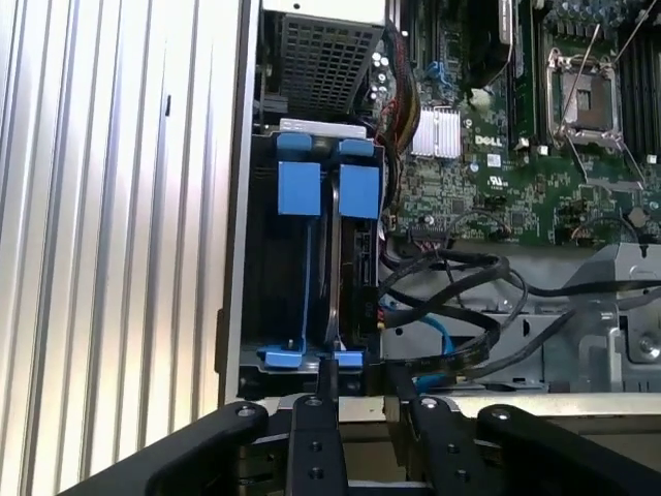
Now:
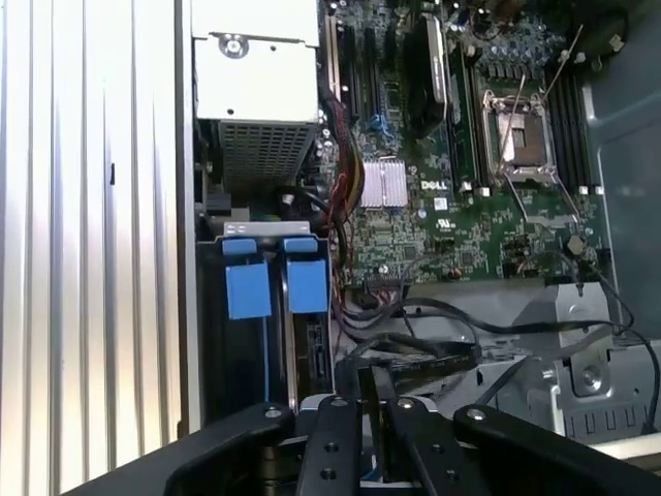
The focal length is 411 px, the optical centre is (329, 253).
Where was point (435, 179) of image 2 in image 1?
[490, 135]
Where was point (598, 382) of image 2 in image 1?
[656, 350]
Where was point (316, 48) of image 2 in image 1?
out of view
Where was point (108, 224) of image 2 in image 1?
[161, 152]
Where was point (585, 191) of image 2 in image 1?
[653, 160]
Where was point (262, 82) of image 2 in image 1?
out of view
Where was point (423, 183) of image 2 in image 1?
[478, 138]
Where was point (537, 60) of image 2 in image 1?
[611, 20]
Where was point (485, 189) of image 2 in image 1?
[544, 147]
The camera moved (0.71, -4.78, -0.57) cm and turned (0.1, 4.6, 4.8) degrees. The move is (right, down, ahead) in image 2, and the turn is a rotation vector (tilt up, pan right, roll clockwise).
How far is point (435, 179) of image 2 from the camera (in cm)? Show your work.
In image 1: (490, 135)
Lens distortion: small
Without the rotation = (490, 135) rotated by (-0.1, -4.6, -4.8) degrees = (443, 128)
Disparity in y = 128 − 179 = -51 px
Pixels from centre = 128 − 253 = -125 px
Depth = (focal length × move down − pixels from centre × move ahead) ÷ disparity = (411 × (-4.78) − (-125) × (-0.57)) ÷ (-51) = (-1964.58 − 71.25) ÷ (-51) = -2035.83 ÷ (-51) = 39.9 cm
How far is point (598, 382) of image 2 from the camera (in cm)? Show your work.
In image 1: (656, 350)
Lens distortion: small
Without the rotation = (656, 350) rotated by (-0.1, -4.6, -4.8) degrees = (612, 320)
Disparity in y = 320 − 382 = -62 px
Pixels from centre = 320 − 253 = 67 px
Depth = (focal length × move down − pixels from centre × move ahead) ÷ disparity = (411 × (-4.78) − 67 × (-0.57)) ÷ (-62) = (-1964.58 − (-38.19)) ÷ (-62) = -1926.39 ÷ (-62) = 31.1 cm
